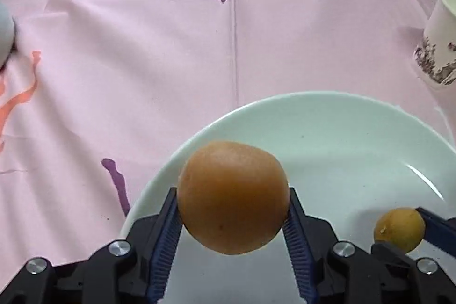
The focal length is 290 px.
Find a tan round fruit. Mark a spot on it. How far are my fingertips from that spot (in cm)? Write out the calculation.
Where the fingertips would meet: pixel (229, 195), depth ≈ 13.1 cm
Tan round fruit: pixel (231, 192), depth ≈ 9.2 cm
Ahead = object depth − fingertip depth = 9.2 − 13.1 = -3.9 cm
Right of the fingertips ≈ 0.1 cm
Down from the fingertips ≈ -1.1 cm
Straight-line distance = √(ahead² + right² + down²) = √((-3.9)² + 0.1² + (-1.1)²) = 4.1 cm
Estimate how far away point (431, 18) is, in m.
0.207
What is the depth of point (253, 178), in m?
0.095
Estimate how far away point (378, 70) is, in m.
0.240
